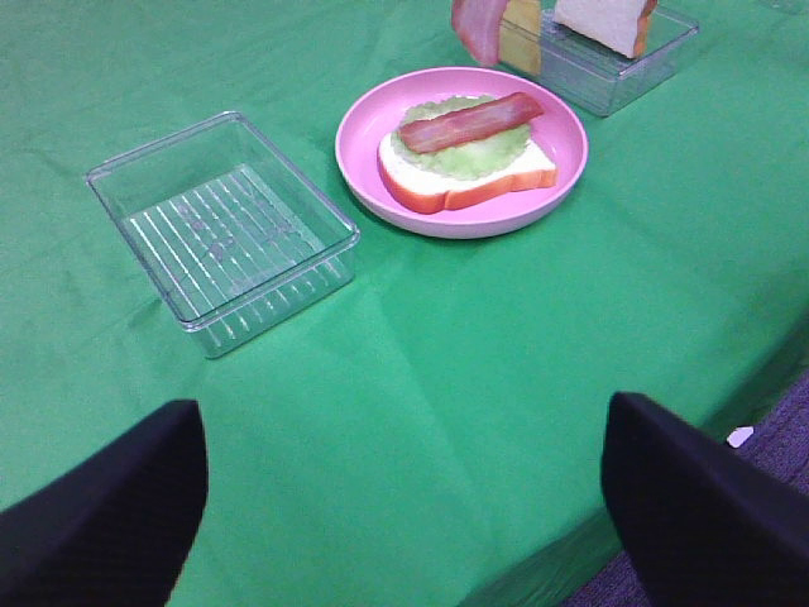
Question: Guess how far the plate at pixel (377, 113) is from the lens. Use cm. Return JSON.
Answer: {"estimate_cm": 57.5}

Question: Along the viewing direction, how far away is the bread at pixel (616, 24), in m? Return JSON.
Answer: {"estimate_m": 0.640}

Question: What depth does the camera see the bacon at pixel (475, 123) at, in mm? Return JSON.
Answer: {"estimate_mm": 541}

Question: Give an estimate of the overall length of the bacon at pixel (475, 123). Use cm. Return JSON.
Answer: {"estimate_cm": 12.6}

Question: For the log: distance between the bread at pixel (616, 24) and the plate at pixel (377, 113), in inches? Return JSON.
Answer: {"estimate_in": 10.7}

